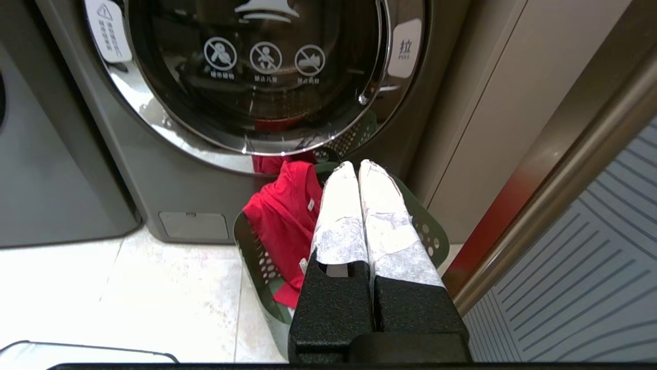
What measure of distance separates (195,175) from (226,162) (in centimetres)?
9.3

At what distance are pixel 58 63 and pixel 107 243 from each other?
0.516m

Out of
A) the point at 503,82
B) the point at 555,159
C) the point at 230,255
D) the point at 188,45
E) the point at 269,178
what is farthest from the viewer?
the point at 230,255

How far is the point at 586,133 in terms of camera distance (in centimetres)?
31.1

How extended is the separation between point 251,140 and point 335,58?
0.770 ft

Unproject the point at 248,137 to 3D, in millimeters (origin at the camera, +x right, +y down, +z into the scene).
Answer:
(-164, -95, 682)

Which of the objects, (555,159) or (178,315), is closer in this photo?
(555,159)

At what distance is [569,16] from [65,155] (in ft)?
3.281

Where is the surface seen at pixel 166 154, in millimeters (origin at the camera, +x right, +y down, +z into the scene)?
(-341, -64, 700)

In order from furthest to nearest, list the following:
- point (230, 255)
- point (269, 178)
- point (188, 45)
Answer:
point (230, 255) > point (269, 178) > point (188, 45)

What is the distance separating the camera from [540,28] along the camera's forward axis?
1.828 feet

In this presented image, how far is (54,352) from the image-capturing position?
510 mm

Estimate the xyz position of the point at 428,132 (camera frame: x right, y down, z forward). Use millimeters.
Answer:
(232, -122, 775)

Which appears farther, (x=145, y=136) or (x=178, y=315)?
(x=178, y=315)

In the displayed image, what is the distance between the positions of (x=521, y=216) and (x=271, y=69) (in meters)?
0.451

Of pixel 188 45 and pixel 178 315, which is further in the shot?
pixel 178 315

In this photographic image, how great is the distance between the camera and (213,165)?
71.2cm

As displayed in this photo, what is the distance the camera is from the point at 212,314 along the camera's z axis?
82.6cm

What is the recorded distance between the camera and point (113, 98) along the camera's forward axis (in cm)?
60.2

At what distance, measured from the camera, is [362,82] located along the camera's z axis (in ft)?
2.078

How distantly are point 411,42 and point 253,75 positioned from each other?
0.927 ft

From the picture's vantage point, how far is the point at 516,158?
787 mm

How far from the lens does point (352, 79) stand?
2.052 ft
